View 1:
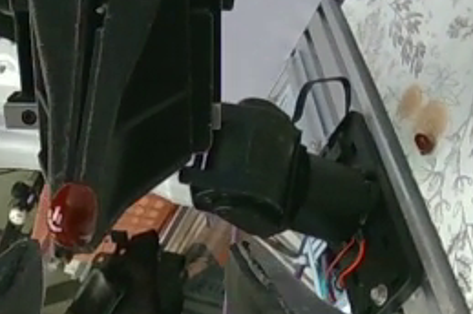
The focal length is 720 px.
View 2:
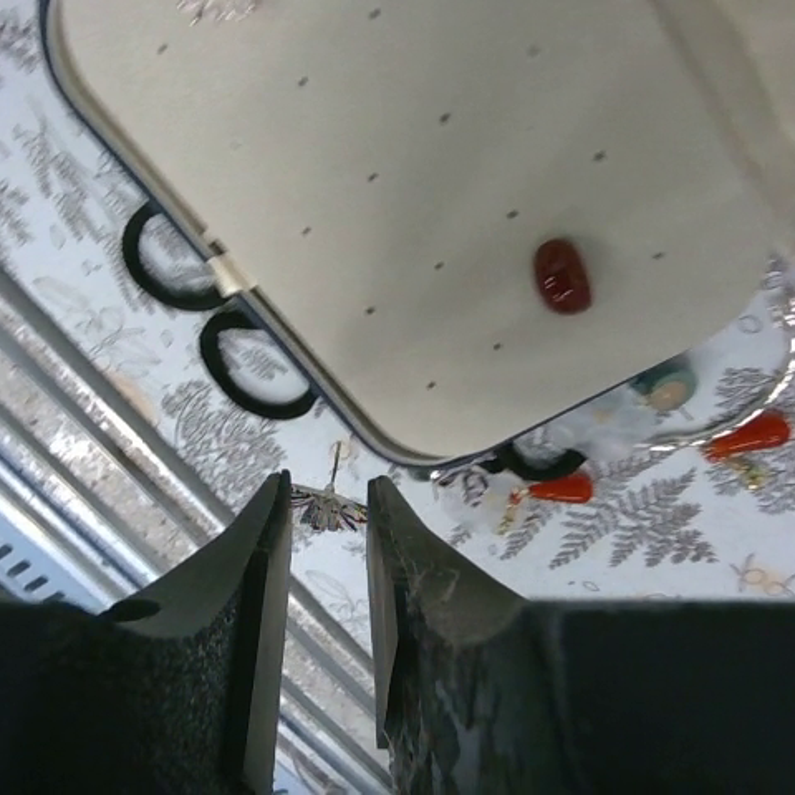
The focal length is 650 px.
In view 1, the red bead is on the left.
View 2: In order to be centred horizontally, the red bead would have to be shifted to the left.
